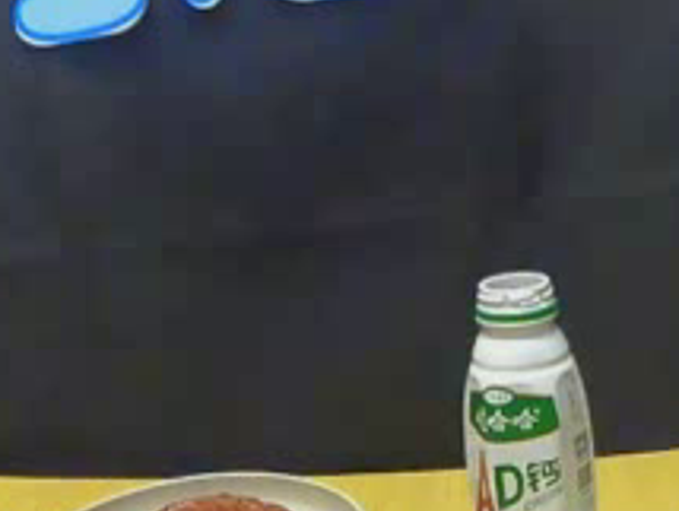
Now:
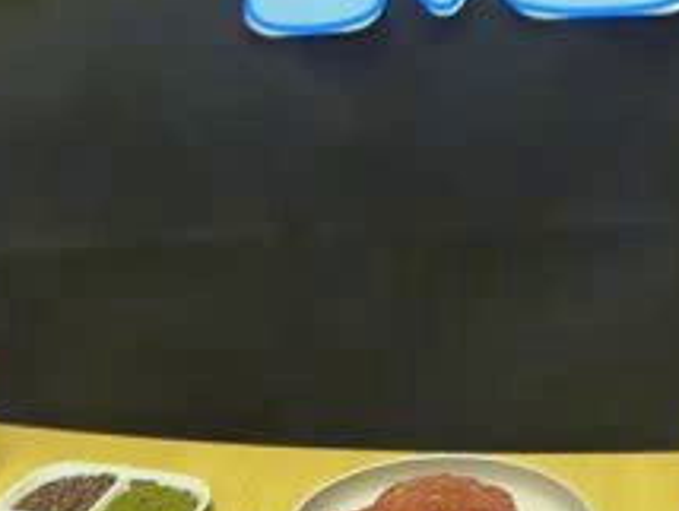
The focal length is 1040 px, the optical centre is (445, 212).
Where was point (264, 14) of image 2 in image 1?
[34, 23]
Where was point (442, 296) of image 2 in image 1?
[226, 308]
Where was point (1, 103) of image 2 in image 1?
out of view
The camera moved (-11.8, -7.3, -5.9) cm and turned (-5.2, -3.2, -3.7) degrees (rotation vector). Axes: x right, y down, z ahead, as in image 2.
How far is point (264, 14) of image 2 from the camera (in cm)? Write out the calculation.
Match in image 1: (34, 23)
Lens distortion: too large to triangulate
Depth ~ 79.0 cm
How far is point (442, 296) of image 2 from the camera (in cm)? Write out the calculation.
Match in image 1: (226, 308)
Lens distortion: too large to triangulate
Depth ~ 81.8 cm
